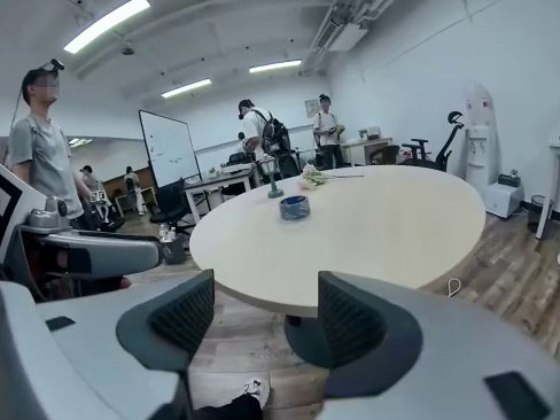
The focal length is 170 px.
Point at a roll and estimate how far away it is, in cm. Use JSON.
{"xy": [292, 208], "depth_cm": 48.9}
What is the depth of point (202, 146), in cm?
516.3
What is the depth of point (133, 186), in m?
4.547
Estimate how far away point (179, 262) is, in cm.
184.3
